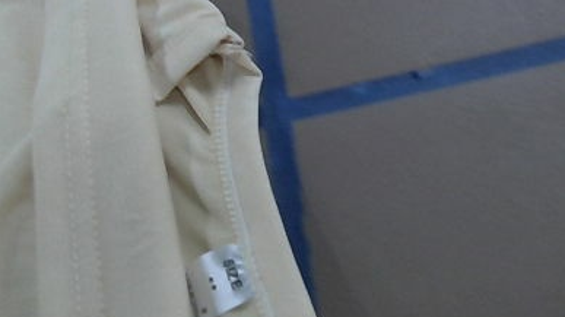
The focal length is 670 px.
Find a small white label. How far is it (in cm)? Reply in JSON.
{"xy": [221, 288], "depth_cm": 20.8}
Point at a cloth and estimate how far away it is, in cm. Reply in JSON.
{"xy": [72, 152], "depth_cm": 20.7}
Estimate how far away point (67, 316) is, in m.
0.19
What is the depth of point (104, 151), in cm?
20.7
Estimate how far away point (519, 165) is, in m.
0.23
